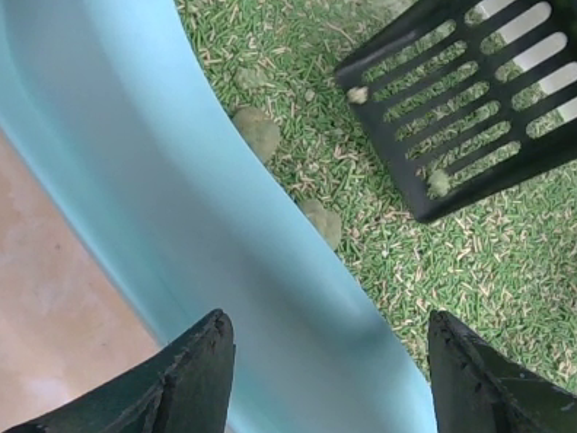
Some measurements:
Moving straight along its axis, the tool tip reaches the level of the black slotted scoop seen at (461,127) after 0.15 m.
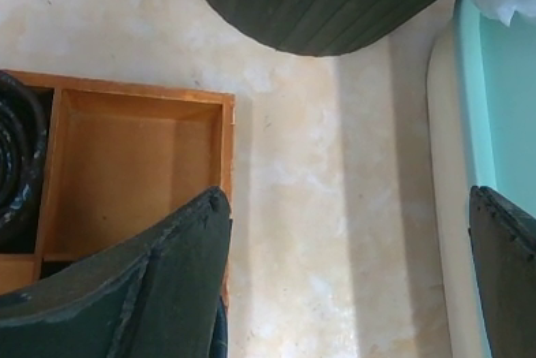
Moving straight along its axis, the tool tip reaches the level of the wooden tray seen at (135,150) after 0.11 m.
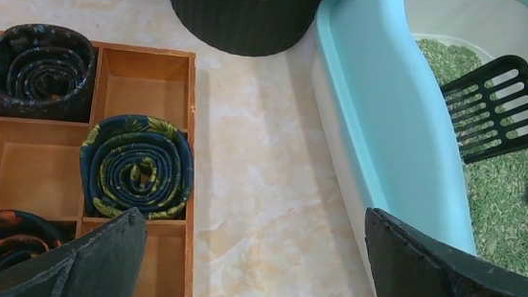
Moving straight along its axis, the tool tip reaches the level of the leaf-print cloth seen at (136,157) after 0.14 m.
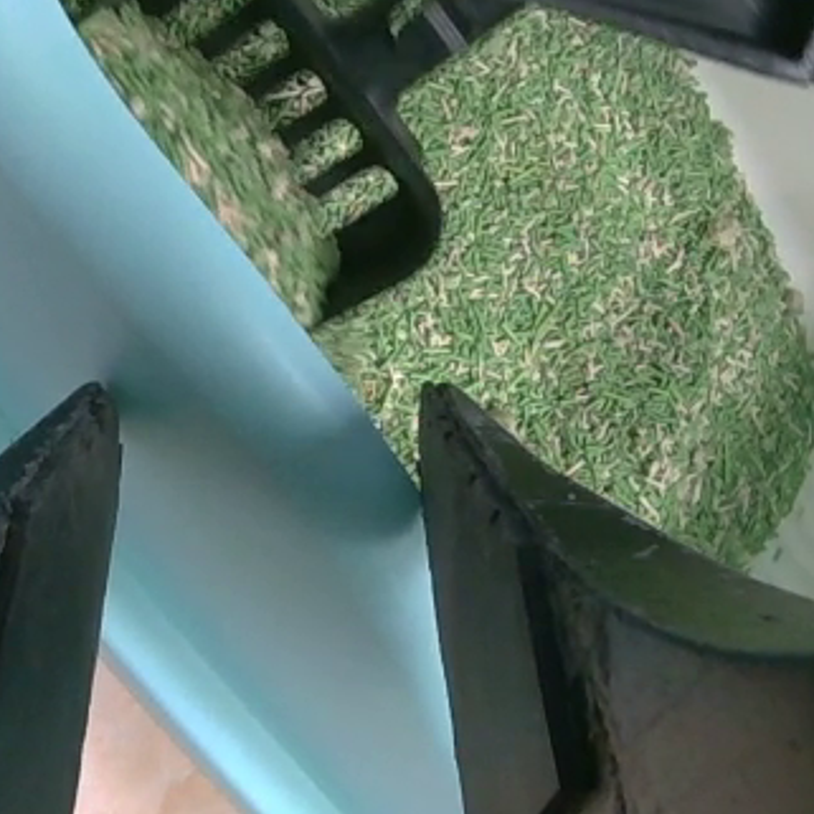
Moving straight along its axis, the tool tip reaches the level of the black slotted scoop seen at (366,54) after 0.10 m.
